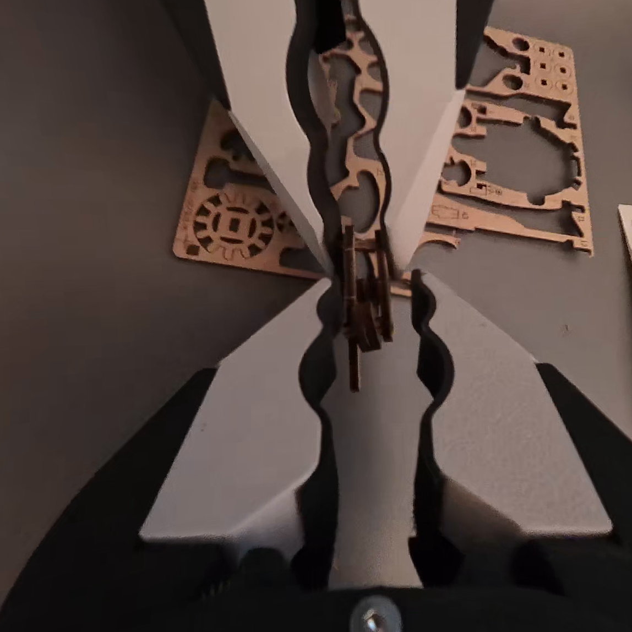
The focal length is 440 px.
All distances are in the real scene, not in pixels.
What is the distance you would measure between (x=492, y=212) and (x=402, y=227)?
0.09 metres

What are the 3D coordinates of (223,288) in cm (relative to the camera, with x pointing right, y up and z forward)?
(-3.4, 1.1, 18.0)

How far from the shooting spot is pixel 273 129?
133 millimetres

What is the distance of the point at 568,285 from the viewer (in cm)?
19.3

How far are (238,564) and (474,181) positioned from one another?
18.8 centimetres

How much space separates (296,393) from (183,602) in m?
0.04

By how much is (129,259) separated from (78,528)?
127 millimetres

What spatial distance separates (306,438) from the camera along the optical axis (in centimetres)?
7.9

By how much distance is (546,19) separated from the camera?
246 millimetres

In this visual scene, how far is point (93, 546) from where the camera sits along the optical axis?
67 mm

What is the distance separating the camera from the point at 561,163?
0.21m

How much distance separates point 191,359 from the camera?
0.17 meters

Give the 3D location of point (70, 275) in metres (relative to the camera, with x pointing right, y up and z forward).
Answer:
(-0.087, 0.015, 0.177)

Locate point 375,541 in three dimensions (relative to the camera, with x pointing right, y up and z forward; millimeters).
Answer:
(22, -80, 155)

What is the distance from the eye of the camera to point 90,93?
0.20 meters

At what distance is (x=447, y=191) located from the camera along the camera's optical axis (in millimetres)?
199
